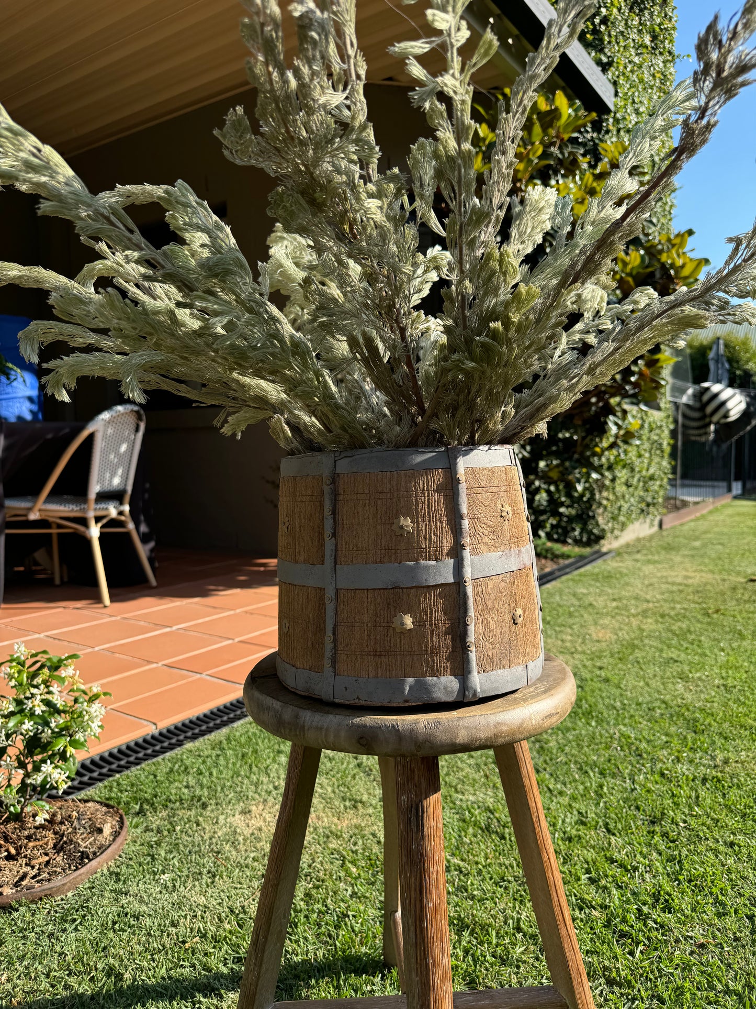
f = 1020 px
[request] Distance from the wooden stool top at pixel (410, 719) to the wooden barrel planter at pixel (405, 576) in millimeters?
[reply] 136
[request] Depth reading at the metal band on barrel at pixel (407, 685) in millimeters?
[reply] 986
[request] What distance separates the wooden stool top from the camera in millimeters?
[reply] 965
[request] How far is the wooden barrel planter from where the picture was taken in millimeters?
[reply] 984
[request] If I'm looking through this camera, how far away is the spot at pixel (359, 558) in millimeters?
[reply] 998
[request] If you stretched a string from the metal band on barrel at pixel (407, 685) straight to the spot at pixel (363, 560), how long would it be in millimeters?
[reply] 128
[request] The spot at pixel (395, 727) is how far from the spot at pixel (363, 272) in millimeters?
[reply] 431
